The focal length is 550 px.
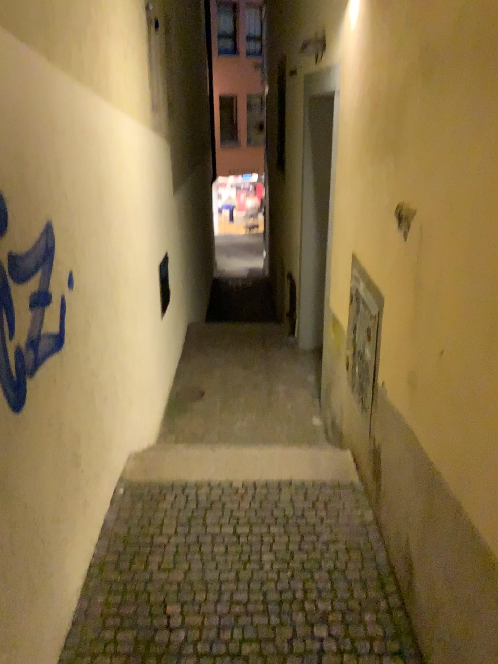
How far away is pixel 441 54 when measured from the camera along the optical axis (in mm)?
1785

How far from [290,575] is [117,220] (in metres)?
2.04

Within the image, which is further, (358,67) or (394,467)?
(358,67)

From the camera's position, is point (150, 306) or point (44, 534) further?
point (150, 306)

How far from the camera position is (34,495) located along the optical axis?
1810 millimetres

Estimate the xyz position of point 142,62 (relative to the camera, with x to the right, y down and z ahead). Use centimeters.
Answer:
(-73, -183, 384)

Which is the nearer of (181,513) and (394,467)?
(394,467)

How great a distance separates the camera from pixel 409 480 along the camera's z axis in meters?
2.18

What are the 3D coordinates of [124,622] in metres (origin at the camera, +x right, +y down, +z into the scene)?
(-0.49, 1.17, 2.18)

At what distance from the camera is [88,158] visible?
2.55 meters

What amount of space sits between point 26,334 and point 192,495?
5.21ft

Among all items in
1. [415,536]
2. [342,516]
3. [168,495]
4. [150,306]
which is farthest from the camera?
[150,306]

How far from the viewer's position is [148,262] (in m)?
4.09

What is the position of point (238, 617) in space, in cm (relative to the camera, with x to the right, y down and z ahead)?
(-4, 116, 220)

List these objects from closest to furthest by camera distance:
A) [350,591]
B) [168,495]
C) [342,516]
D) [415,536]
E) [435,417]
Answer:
[435,417]
[415,536]
[350,591]
[342,516]
[168,495]

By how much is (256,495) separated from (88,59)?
233 centimetres

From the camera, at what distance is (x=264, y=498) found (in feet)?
9.69

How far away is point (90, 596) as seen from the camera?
7.56 feet

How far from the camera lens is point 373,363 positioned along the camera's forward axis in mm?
2791

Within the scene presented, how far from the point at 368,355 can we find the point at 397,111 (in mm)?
1198

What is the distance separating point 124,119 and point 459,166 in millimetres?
2386

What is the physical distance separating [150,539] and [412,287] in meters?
1.66

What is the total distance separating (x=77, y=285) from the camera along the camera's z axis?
2.33 metres
